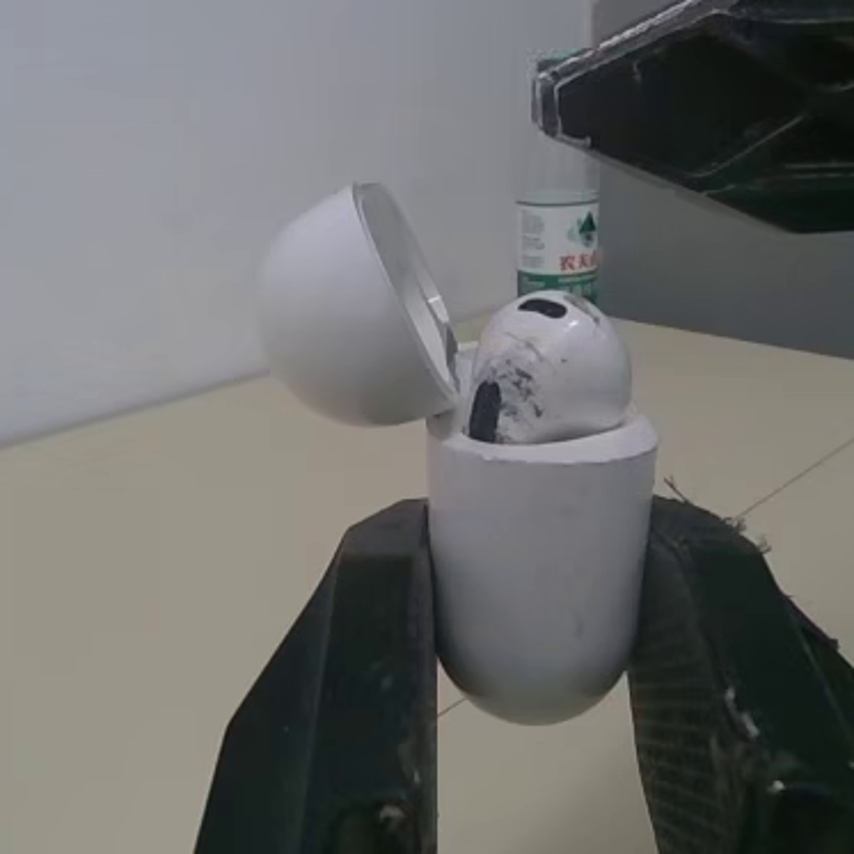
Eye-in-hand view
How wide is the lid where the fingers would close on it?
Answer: 0.6 inches
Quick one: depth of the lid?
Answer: 2.9 inches
